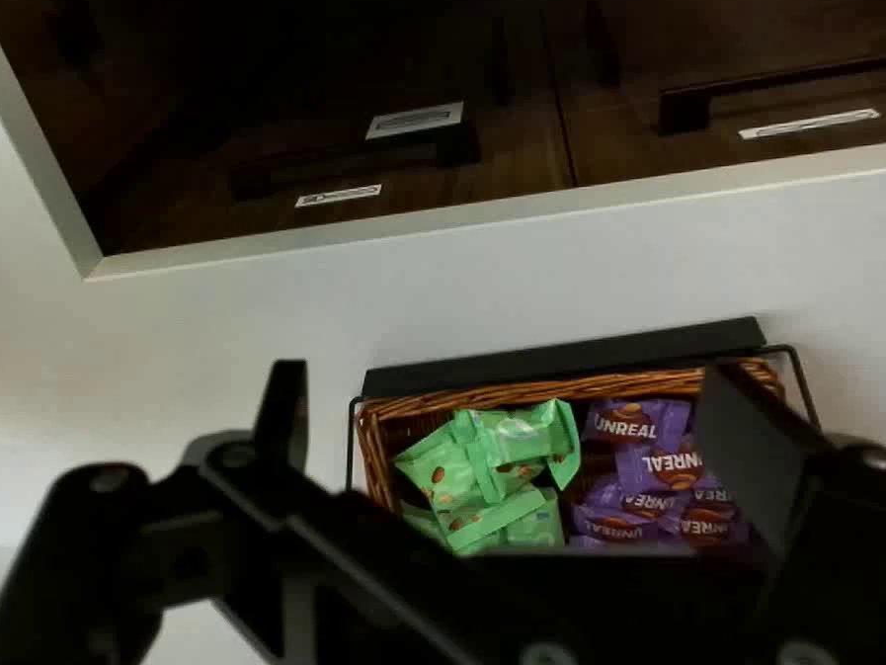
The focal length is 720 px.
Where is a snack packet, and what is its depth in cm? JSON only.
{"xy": [434, 463], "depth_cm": 57.1}
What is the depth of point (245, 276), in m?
0.55
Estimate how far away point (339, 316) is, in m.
0.56
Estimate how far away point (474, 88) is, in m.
0.69
